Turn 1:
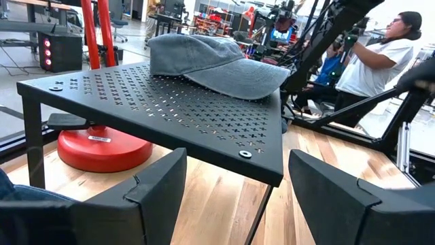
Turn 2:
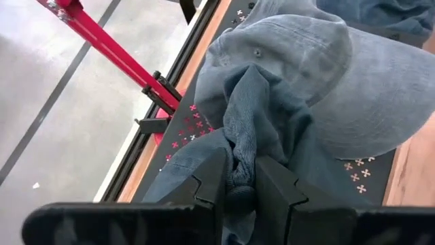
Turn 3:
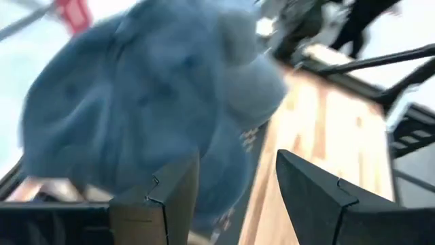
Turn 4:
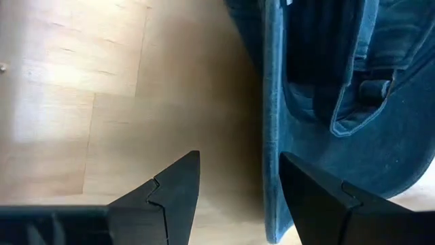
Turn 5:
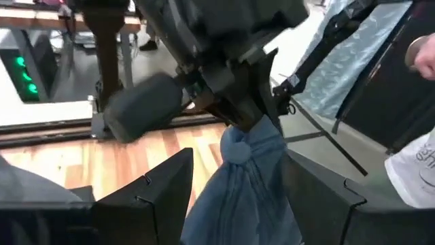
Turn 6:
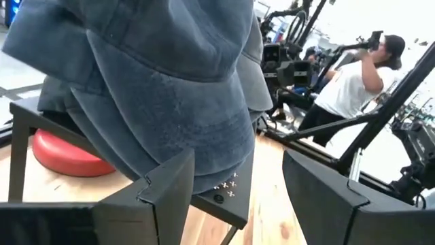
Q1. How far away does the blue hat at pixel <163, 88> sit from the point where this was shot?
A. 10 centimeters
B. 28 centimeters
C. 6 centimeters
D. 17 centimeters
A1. D

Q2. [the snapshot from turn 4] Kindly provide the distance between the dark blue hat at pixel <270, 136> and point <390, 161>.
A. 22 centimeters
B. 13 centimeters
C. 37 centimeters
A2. B

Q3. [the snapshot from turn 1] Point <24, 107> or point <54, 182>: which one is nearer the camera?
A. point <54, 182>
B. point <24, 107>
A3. B

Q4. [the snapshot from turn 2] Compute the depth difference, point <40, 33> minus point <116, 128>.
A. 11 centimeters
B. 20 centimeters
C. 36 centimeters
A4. C

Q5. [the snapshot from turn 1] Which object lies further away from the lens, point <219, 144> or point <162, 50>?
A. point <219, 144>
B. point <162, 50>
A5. B

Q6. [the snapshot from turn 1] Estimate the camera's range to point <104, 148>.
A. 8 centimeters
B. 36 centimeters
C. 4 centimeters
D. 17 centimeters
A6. B

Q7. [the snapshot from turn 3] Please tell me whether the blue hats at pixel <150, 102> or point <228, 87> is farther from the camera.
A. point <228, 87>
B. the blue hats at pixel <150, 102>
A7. A

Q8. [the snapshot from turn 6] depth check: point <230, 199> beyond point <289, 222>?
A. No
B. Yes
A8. A

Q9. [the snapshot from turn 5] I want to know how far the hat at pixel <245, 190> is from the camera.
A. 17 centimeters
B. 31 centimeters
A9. A

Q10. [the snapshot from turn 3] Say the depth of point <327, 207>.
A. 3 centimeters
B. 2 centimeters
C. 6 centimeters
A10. C

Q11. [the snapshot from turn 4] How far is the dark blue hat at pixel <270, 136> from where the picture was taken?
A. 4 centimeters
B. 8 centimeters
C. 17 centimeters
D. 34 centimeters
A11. B

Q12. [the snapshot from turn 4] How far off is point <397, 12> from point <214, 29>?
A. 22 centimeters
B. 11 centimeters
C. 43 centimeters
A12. B

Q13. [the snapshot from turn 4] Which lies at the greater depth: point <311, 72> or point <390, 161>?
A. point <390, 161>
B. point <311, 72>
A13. A

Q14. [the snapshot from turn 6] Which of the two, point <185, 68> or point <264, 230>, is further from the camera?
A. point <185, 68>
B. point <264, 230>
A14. B

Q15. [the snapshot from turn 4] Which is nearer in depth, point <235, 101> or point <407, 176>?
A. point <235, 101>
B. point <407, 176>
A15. A

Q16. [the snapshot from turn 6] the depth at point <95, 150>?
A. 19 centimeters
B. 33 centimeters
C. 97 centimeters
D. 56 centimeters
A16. A

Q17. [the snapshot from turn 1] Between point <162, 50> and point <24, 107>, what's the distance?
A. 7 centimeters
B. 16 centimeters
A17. B

